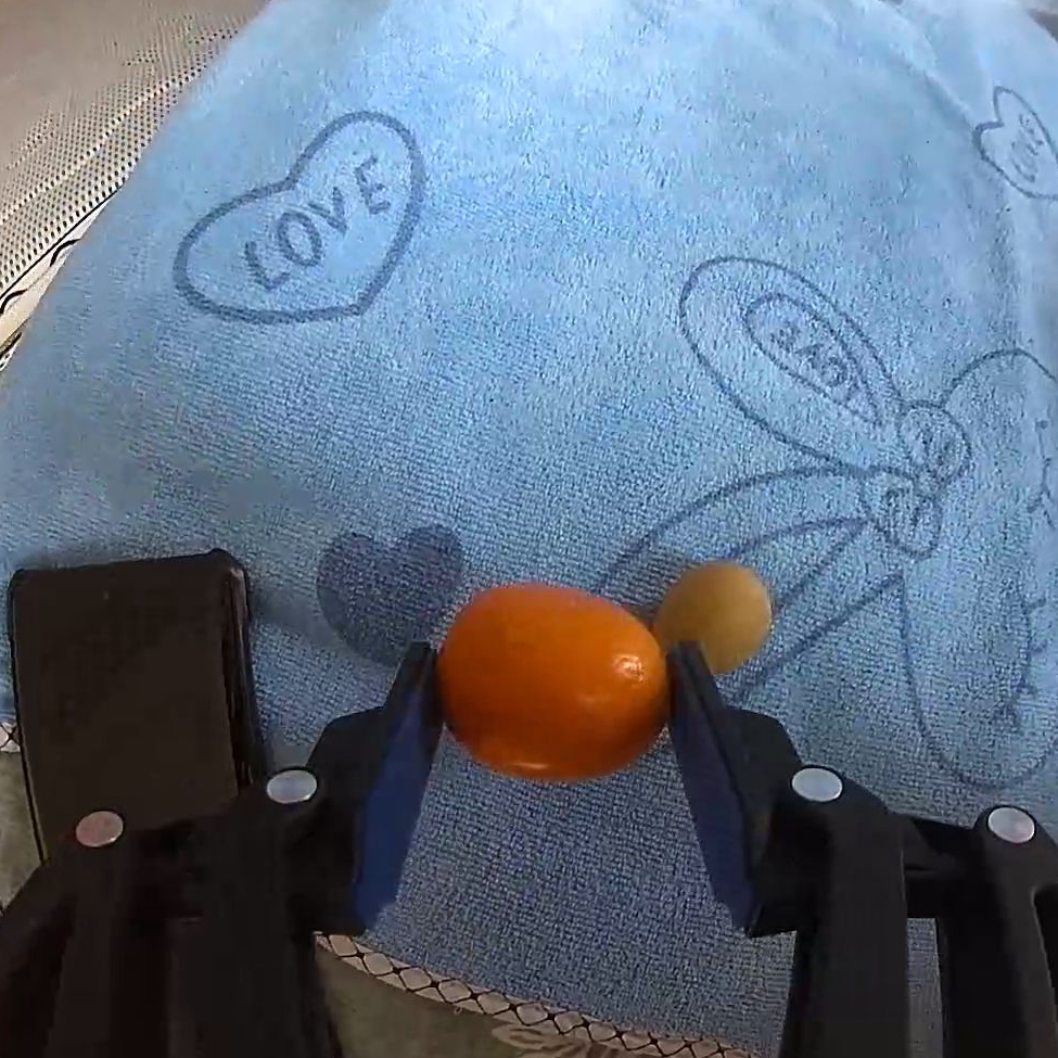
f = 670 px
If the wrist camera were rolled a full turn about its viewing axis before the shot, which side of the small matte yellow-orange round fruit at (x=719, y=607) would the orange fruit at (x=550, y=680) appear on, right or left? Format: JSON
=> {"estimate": "left"}
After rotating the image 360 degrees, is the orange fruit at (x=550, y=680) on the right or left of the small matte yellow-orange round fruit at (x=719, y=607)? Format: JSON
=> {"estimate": "left"}
